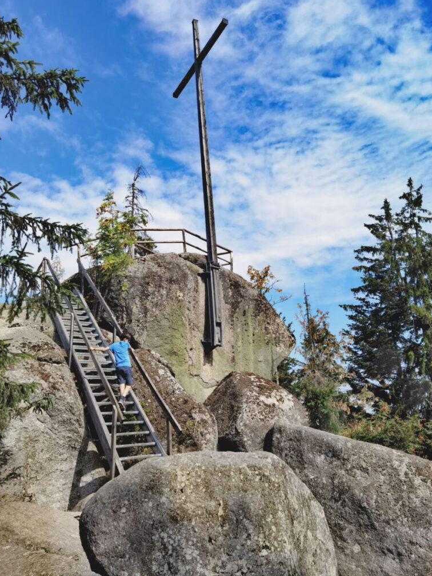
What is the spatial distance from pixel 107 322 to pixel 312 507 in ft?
28.5

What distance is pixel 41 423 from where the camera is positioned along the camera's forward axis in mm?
9387

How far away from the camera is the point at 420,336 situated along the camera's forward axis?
1037 inches

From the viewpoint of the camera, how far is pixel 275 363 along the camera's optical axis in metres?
17.3

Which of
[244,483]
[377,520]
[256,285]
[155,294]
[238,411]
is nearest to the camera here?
[244,483]

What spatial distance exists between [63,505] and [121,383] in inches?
109

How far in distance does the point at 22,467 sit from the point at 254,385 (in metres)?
6.50

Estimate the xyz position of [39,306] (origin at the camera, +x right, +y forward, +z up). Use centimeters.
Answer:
(-275, 724, -28)

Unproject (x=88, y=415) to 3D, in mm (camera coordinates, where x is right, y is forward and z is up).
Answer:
(-2935, 10669, -2937)

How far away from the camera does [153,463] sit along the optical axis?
22.8ft

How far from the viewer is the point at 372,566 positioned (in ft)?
27.7

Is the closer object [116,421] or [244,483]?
[244,483]

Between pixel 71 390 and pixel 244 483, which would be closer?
pixel 244 483

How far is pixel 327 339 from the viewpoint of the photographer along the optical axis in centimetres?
2508

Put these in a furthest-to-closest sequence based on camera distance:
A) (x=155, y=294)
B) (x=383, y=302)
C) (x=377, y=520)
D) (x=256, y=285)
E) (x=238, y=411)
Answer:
(x=383, y=302) > (x=256, y=285) > (x=155, y=294) > (x=238, y=411) > (x=377, y=520)

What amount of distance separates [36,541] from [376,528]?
6.04 m

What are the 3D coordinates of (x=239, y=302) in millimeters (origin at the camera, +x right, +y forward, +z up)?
(863, 16938, -535)

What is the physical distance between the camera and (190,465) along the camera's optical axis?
6922 millimetres

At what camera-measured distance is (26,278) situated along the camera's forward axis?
7157 mm

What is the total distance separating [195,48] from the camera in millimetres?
17314

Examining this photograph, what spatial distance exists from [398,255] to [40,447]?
2480 cm

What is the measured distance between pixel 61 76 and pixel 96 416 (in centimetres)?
676

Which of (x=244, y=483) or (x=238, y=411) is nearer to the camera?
(x=244, y=483)
